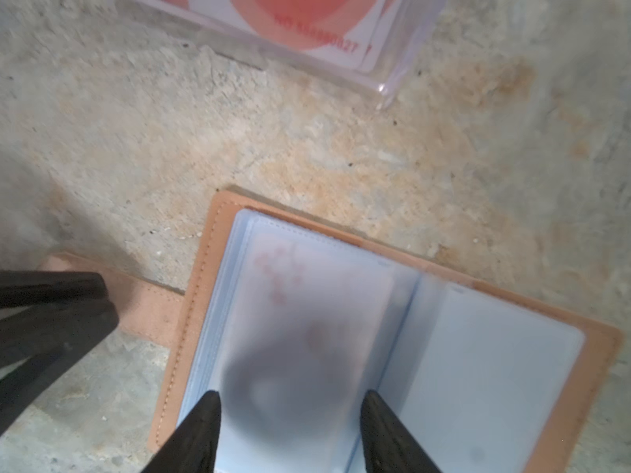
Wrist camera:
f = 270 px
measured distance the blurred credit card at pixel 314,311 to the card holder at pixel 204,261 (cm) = 4.8
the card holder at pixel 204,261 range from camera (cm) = 10.2
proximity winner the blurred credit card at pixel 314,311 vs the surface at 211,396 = surface at 211,396
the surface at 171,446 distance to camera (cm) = 6.1
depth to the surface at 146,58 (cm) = 9.7
